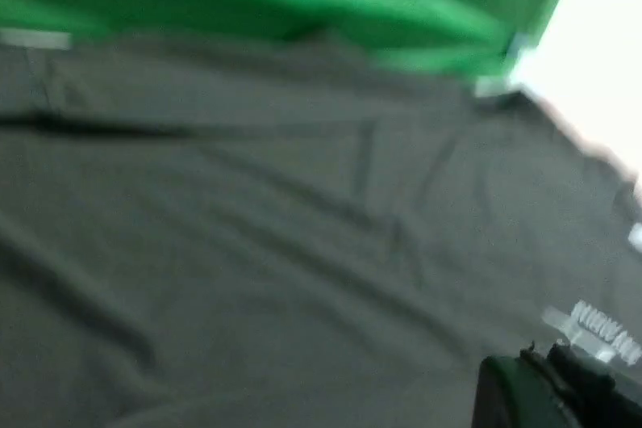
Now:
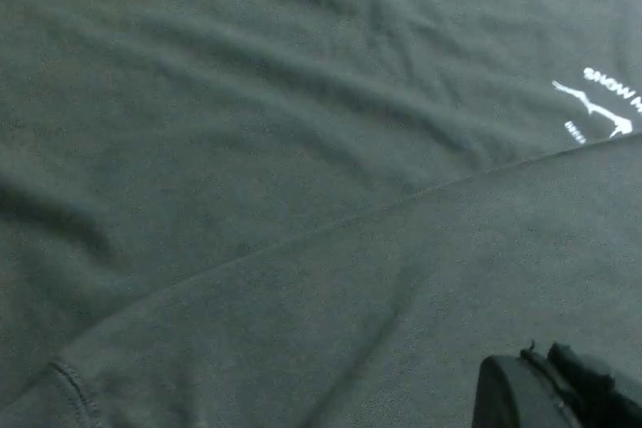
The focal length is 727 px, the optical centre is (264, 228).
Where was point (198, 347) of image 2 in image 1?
out of view
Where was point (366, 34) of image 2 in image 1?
[387, 245]
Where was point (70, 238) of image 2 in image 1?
[127, 348]
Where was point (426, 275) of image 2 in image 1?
out of view
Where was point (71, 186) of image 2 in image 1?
[135, 311]
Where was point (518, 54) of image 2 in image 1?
[514, 282]
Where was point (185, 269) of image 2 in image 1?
[212, 389]
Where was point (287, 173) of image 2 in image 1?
[307, 334]
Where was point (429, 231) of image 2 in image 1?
[420, 402]
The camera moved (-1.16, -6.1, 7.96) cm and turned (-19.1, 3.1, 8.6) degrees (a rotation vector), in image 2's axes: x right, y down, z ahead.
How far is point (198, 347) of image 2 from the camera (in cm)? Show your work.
Same point in image 1: out of view, so can't triangulate
Depth ≈ 31.5 cm
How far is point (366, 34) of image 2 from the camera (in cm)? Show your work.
Same point in image 1: (387, 245)
Lens distortion: small
With the camera's turn undone = (387, 245) rotated by (19.1, -3.1, -8.6) degrees = (334, -20)
Parallax in y = -20 - 34 = -54 px
Pixels from centre = -20 - 228 = -248 px
Depth = (focal length · move down - pixels from centre · move ahead) / parallax = (727 · (-6.1) - (-248) · 7.96) / (-54) = (-4434.7 - (-1974.08)) / (-54) = -2460.62 / (-54) = 45.6 cm
